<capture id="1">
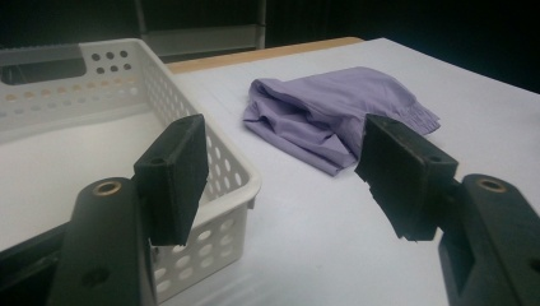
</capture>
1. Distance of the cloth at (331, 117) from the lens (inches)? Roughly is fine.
12 inches
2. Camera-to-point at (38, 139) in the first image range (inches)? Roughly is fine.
12 inches
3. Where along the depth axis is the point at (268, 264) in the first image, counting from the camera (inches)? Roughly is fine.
8 inches
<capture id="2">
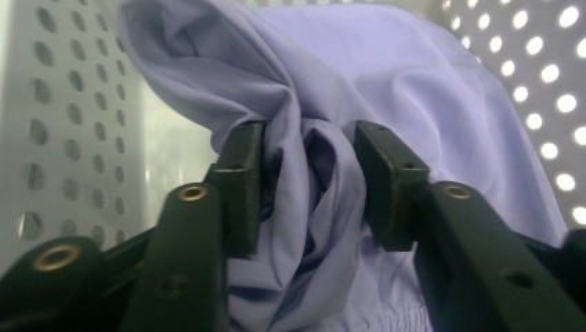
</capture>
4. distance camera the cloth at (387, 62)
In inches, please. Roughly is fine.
5 inches
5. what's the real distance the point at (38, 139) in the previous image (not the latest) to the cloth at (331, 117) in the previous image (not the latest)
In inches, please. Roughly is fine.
13 inches
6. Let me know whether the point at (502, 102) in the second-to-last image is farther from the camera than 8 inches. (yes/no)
yes
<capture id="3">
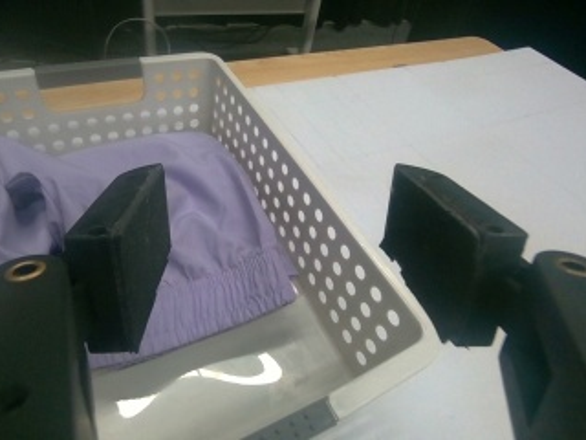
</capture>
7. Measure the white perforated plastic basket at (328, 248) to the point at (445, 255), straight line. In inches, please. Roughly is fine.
6 inches
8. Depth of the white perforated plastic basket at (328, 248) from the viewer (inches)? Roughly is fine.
10 inches
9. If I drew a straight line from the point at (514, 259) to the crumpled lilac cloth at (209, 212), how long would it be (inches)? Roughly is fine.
9 inches
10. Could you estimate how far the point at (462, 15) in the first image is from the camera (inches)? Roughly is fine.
31 inches
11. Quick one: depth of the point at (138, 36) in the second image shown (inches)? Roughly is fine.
4 inches
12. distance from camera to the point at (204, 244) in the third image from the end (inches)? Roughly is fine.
6 inches
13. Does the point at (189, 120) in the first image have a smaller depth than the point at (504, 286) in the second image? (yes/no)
no
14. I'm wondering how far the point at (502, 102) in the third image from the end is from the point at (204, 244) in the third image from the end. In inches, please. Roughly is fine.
22 inches
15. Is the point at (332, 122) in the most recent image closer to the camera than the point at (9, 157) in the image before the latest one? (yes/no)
no
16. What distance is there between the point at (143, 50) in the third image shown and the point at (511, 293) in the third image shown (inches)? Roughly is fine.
71 inches
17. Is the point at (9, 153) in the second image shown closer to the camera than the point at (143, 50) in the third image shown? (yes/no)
yes
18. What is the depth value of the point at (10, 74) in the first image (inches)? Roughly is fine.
11 inches
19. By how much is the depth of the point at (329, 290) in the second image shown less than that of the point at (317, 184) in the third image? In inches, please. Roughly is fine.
6 inches
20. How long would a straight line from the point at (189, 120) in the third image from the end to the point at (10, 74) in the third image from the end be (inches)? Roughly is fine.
13 inches
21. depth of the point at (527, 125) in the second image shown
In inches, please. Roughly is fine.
6 inches
